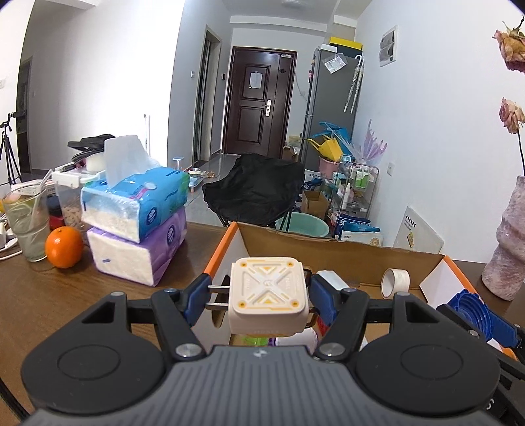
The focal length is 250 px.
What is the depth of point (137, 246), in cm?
26.3
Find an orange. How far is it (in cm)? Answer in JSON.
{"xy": [64, 247], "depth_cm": 26.1}
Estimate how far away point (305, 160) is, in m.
2.881
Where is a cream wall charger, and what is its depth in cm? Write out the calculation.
Position in the image: (269, 295)
Edge pixels: (228, 298), (308, 296)
Span in the image = √((308 − 228)² + (298 − 296)²) = 80 px
True span ≈ 4.1 cm
Distance from the camera = focal length × true span ÷ span in the image = 250 × 4.1 ÷ 80 = 12.8 cm
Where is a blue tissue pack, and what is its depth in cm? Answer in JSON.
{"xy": [138, 202], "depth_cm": 24.6}
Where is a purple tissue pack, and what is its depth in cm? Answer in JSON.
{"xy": [138, 252], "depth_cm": 26.6}
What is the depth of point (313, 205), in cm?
211.3
